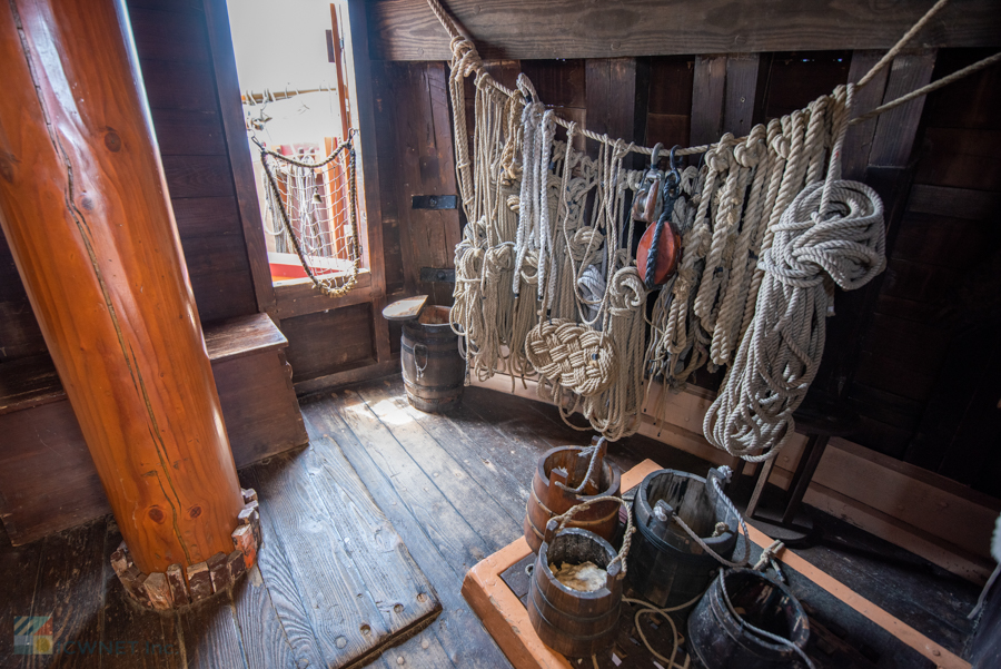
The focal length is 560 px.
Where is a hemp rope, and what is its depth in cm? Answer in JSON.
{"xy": [796, 305], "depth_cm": 137.8}
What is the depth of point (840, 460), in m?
1.839
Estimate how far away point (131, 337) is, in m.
1.239
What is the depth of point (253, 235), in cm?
215.6
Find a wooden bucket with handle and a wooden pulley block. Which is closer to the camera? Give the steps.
Wooden bucket with handle: at (570, 604), depth ≈ 119.7 cm
Wooden pulley block: at (662, 233), depth ≈ 157.8 cm
Compare the depths: 119.7 < 157.8
Closer: wooden bucket with handle
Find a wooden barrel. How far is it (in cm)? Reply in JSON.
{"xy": [673, 545], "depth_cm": 129.6}
